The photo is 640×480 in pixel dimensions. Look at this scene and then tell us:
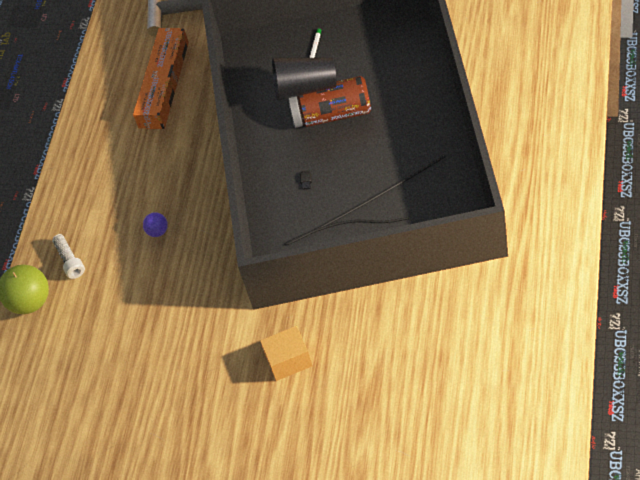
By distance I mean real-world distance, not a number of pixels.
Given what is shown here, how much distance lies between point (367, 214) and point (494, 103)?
29.8 cm

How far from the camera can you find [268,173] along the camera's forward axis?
7.692 ft

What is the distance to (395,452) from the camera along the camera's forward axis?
6.640ft

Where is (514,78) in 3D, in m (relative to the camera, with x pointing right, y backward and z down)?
(0.325, -2.385, -0.270)

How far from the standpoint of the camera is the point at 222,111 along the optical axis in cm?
228.1

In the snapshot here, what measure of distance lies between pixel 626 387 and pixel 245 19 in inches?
45.51

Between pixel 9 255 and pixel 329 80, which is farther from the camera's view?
pixel 9 255

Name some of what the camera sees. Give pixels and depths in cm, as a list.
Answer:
- cup [302, 76]: 229.7 cm
- block [286, 353]: 209.2 cm

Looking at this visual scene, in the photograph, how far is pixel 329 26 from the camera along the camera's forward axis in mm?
2513

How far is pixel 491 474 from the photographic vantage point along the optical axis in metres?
1.982

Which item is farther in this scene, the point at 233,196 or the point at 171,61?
the point at 171,61

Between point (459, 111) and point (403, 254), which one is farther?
point (459, 111)

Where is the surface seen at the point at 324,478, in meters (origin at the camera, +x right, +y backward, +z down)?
(0.006, -2.017, 0.337)

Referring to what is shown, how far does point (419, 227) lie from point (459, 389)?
0.797 ft

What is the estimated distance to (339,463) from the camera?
79.82 inches

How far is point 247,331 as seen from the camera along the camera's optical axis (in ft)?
7.146

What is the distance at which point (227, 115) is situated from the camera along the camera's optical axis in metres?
2.336

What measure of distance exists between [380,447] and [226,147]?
53.9cm
